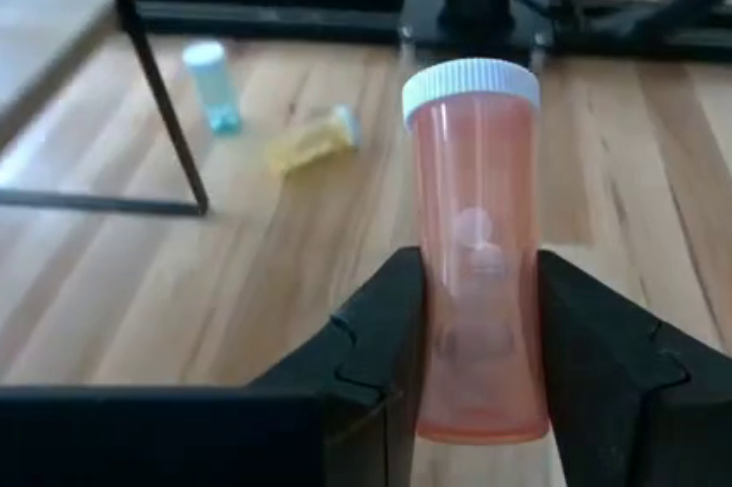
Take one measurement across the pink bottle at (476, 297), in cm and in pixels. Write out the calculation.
True span ≈ 6.5 cm
Endpoints: (470, 59), (480, 442)
Span in pixels = sqrt((480 - 470)^2 + (442 - 59)^2) = 383 px
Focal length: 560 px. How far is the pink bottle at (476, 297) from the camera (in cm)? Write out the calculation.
Distance from the camera = focal length * true span / span in pixels = 560 * 6.5 / 383 = 9.5 cm
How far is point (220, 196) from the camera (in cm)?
35.6
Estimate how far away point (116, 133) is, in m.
0.398
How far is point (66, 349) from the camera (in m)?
0.281
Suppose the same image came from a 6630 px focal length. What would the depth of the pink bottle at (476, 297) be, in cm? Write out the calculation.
Distance from the camera = focal length * true span / span in pixels = 6630 * 6.5 / 383 = 112.5 cm
